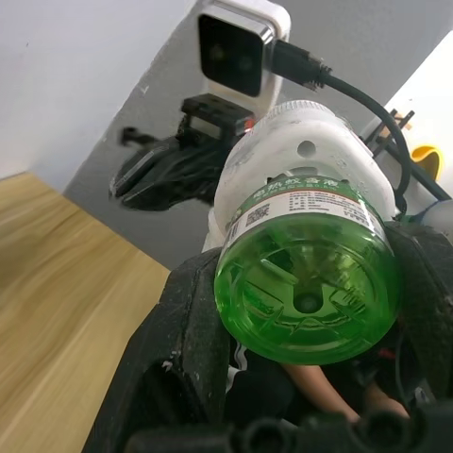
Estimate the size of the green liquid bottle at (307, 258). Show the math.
Actual size ≈ 4.7 cm
Endpoints: (307, 176), (307, 363)
Size in the image = 363 − 176 = 187 px
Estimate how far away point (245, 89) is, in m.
0.21
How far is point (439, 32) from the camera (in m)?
0.59
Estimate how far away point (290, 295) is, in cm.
8.4
